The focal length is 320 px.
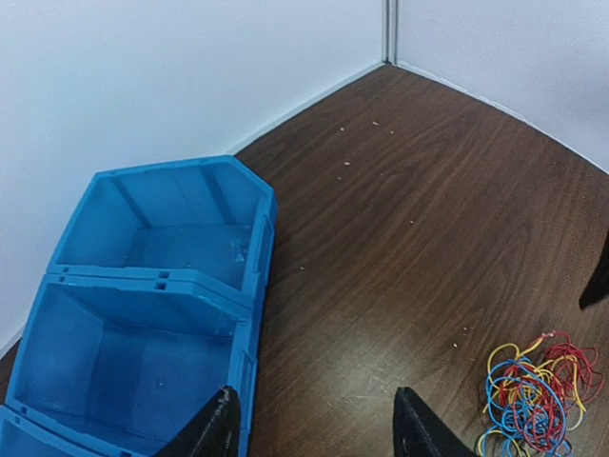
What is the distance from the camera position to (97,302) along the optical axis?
0.290 metres

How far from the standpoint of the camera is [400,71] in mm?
622

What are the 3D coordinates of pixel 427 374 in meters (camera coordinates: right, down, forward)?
(0.115, 0.135, 0.285)

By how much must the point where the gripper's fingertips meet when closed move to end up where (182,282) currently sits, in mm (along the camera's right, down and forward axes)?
(-107, -17, 152)

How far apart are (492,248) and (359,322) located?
0.192m

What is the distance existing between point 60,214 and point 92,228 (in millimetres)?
91

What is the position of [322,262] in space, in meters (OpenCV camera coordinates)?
(0.011, 0.028, 0.374)

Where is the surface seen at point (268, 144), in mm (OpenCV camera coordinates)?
(-72, -156, 512)

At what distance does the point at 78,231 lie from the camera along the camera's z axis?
0.313 meters

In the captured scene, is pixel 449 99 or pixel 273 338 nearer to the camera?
pixel 273 338

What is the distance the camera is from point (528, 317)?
0.982 ft

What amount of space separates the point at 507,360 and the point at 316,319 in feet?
0.693

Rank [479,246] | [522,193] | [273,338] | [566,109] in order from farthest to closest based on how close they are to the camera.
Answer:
[566,109]
[522,193]
[479,246]
[273,338]

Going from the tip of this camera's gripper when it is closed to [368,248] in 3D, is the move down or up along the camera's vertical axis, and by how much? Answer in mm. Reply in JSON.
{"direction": "up", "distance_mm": 40}

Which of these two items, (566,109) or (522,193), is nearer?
(522,193)

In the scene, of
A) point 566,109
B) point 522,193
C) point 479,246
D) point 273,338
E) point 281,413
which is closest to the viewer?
point 281,413

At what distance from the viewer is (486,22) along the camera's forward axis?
0.456 meters

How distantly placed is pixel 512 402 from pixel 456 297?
131 millimetres

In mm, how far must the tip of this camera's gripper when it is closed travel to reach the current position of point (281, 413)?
223

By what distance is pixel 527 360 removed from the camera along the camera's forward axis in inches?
10.56

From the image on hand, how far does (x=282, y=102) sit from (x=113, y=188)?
13.31 inches

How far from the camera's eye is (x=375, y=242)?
1.251 ft

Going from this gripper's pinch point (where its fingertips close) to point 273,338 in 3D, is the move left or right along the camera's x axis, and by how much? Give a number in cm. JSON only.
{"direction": "left", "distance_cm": 4.2}

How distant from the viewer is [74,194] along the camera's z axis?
0.366 metres

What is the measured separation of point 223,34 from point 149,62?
11.8 centimetres

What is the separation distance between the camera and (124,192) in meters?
0.371
